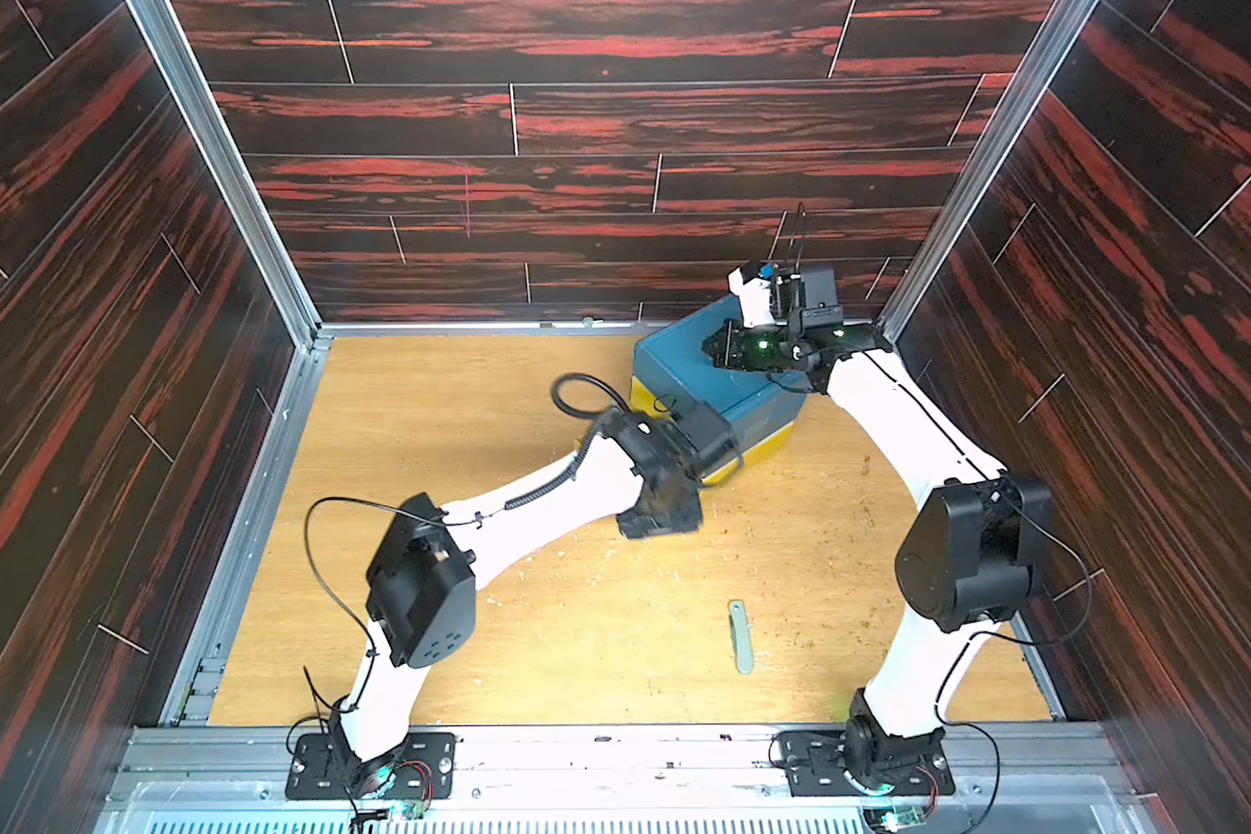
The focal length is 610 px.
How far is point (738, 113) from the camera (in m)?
0.907
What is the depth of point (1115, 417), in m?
0.744
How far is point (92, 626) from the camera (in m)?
0.712
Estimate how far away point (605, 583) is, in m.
0.908
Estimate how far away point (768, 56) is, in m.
0.834
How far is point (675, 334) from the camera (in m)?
0.920
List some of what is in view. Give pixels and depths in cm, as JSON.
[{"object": "aluminium front rail", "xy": [1043, 775], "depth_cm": 75.4}]
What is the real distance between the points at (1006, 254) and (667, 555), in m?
0.694
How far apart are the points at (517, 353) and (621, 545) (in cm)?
44.8
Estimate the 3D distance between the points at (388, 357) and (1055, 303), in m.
1.090
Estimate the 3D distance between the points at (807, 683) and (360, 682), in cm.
57.9
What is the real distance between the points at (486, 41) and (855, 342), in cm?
61.8
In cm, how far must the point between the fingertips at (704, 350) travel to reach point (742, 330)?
10.6
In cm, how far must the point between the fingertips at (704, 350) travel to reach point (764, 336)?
13.8
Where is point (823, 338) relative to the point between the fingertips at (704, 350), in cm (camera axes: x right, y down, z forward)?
7.2, 0.4, -25.1
